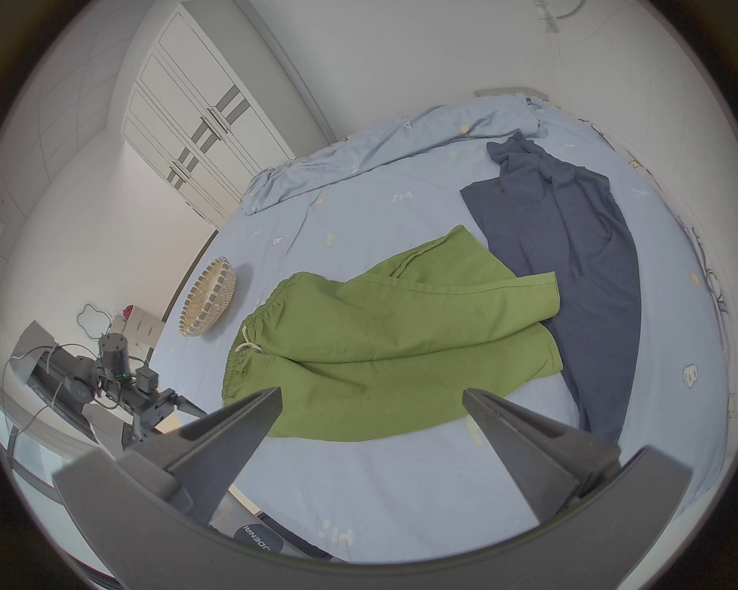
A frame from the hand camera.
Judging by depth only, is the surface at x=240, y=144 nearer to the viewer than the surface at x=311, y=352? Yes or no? No
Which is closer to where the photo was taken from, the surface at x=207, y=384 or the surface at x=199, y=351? The surface at x=207, y=384
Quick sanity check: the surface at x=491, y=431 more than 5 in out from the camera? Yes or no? No
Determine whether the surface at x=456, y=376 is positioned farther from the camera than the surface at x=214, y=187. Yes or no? No
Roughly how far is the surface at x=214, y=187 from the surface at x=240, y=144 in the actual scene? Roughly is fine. 25 in
